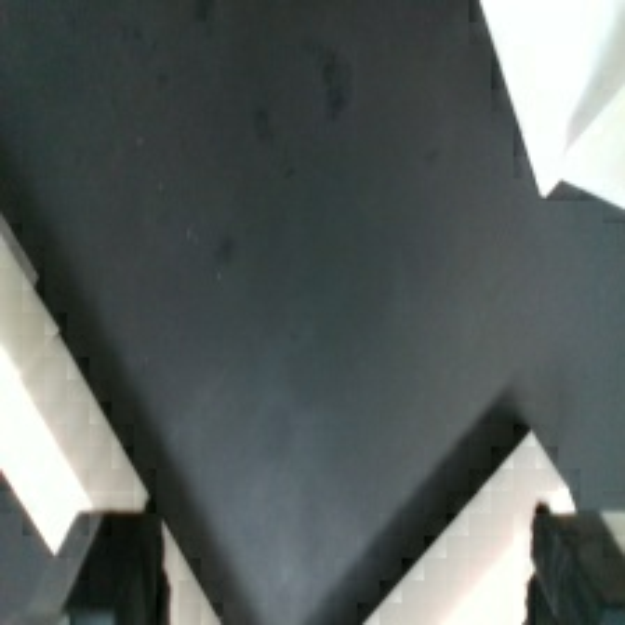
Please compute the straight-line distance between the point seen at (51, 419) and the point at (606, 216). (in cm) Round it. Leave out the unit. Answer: 24
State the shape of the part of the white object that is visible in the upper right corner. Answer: Roughly triangular, with a pointed tip
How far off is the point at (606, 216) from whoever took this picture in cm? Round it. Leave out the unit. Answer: 19
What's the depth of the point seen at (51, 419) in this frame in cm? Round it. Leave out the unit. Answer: 17
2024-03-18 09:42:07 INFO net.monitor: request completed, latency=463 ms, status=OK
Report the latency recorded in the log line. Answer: The recorded latency is 463 ms.
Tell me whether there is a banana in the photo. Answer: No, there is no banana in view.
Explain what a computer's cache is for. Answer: A cache keeps frequently used data close at hand so it can be accessed more quickly.
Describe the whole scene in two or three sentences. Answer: A dark grey, slightly marked surface fills most of the view. Pale, angular objects with straight edges come in from the left, the lower right and the upper right corner. Dark, blurry gripper parts show at the bottom left and bottom right.
